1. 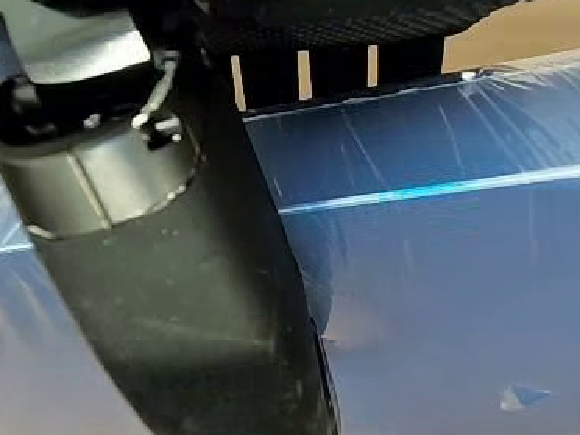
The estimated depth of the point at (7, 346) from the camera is 120mm.
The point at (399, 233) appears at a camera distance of 87mm.
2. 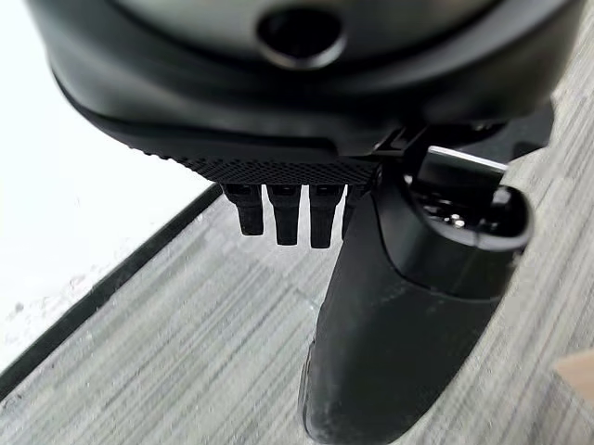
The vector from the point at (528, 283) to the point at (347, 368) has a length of 586mm.
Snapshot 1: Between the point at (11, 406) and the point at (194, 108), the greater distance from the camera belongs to the point at (11, 406).
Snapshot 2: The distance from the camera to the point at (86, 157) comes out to 487mm.
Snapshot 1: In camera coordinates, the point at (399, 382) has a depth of 135mm.
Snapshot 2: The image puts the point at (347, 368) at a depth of 85mm.
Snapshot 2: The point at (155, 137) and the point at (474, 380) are 563mm apart.
